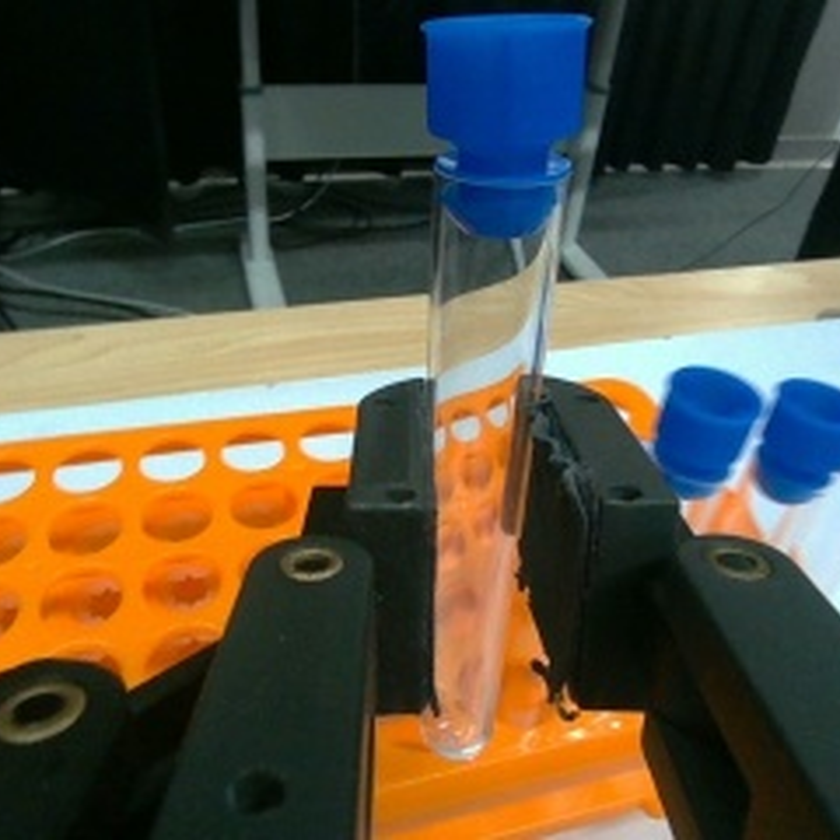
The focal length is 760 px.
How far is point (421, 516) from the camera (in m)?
0.077
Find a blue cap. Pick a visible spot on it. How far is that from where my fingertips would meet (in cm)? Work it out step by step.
Where the fingertips would meet: pixel (471, 471), depth ≈ 11.4 cm
Blue cap: pixel (712, 404), depth ≈ 12.6 cm
Forward = object depth - fingertip depth = 12.6 - 11.4 = 1.2 cm
Right of the fingertips ≈ 4.1 cm
Down from the fingertips ≈ -1.0 cm
Distance = sqrt(forward^2 + right^2 + down^2) = sqrt(1.2^2 + 4.1^2 + (-1.0)^2) = 4.4 cm
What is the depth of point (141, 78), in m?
1.350
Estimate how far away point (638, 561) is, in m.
0.077
